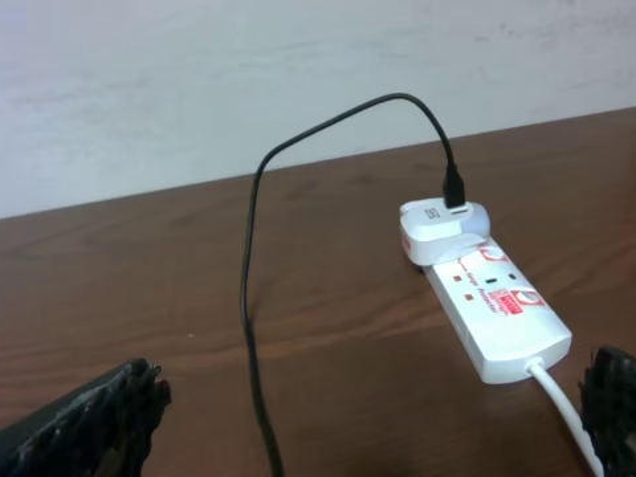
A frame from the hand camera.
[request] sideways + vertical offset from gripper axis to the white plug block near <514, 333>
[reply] 9.7 centimeters right, then 9.9 centimeters down
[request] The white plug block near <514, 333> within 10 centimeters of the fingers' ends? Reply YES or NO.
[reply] NO
